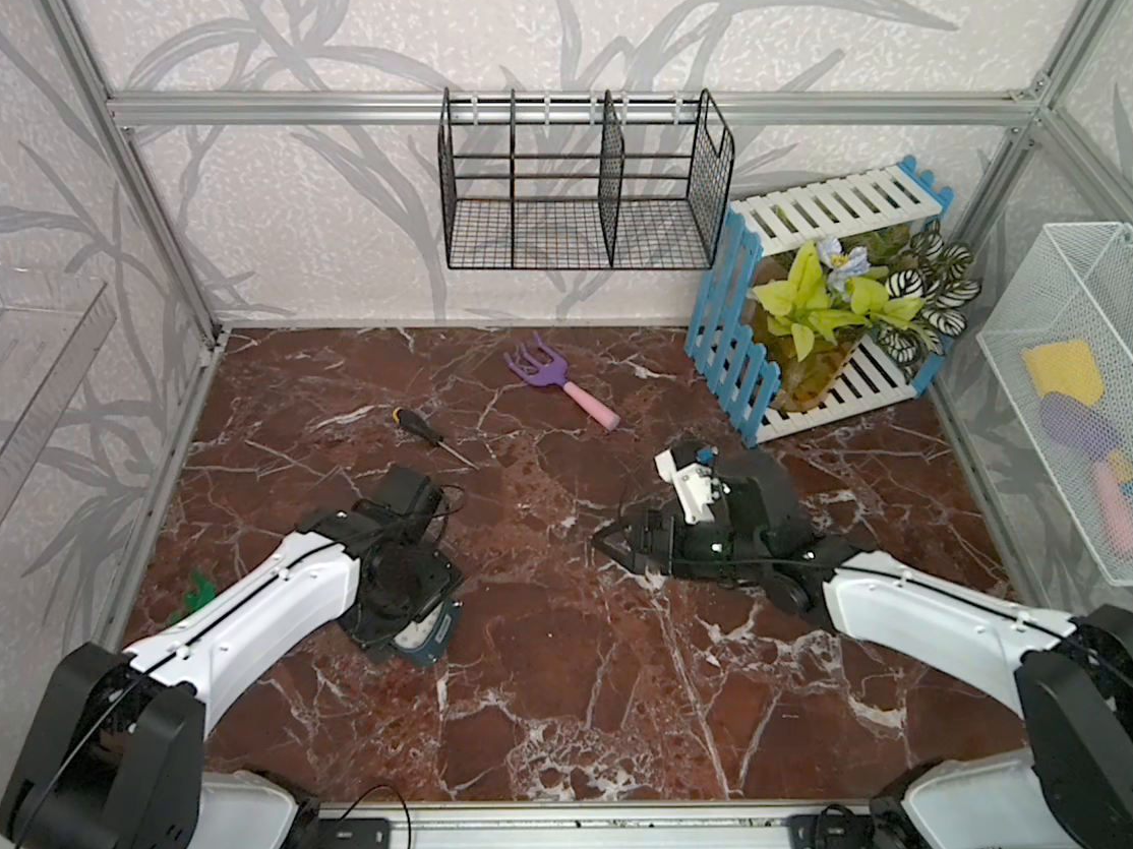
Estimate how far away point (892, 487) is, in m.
1.039
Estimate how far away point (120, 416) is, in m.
1.034
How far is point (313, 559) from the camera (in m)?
0.582
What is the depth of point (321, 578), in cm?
56.6
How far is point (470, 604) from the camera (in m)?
0.930
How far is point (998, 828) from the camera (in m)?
0.558
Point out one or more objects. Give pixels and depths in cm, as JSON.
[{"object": "blue white slatted crate", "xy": [728, 337], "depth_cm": 105.3}, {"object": "green potted plant", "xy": [898, 292], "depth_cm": 89.9}, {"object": "purple rake pink handle", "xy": [546, 367], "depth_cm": 118.1}]
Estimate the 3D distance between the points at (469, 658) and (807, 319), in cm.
57.5
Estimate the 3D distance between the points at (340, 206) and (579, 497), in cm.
54.6
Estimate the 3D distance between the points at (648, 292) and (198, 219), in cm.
70.3
